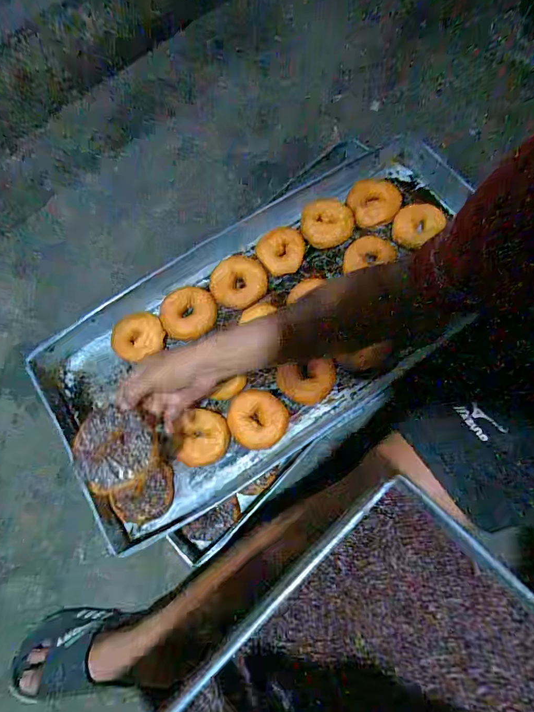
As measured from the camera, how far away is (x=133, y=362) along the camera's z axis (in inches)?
27.83

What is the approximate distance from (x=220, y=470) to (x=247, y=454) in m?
0.050

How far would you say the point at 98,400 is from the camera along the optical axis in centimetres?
71.3

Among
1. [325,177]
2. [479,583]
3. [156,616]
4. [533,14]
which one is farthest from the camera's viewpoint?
[325,177]

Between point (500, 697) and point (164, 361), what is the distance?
0.597m

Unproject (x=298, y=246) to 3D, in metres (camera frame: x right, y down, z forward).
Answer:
(0.060, -0.205, 0.734)

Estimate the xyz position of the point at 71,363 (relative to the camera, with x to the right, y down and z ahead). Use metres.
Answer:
(-0.348, 0.012, 0.717)

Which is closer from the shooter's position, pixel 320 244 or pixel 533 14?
pixel 533 14

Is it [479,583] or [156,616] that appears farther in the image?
[156,616]

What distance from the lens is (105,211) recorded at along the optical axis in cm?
62.4

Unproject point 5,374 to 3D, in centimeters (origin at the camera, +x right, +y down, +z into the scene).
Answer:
(-54.1, 3.7, 83.1)

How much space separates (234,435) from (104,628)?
1.269 ft

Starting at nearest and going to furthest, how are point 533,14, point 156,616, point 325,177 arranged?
1. point 533,14
2. point 156,616
3. point 325,177

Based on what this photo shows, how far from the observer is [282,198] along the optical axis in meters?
0.701

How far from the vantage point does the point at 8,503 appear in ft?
2.645

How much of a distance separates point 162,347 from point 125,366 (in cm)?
7.6

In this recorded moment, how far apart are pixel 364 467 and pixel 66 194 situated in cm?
59.3

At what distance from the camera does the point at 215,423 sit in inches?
25.90

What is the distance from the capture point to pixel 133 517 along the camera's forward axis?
0.615 m

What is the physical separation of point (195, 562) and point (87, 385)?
0.349 metres

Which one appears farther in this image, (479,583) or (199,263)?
(199,263)

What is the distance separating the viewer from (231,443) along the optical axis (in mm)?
658

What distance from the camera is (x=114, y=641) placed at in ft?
2.043
